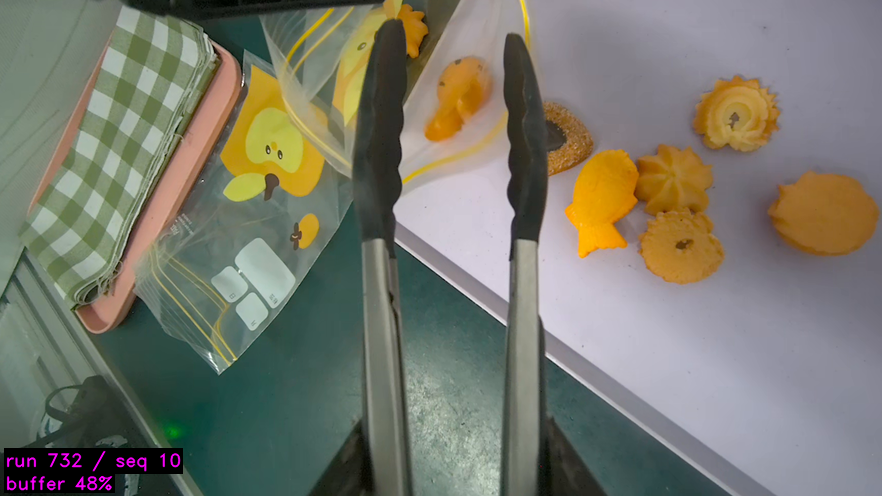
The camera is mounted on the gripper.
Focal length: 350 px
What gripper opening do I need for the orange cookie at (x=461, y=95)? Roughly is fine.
Approximately 3 cm.
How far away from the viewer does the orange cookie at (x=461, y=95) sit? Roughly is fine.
Approximately 26 cm.
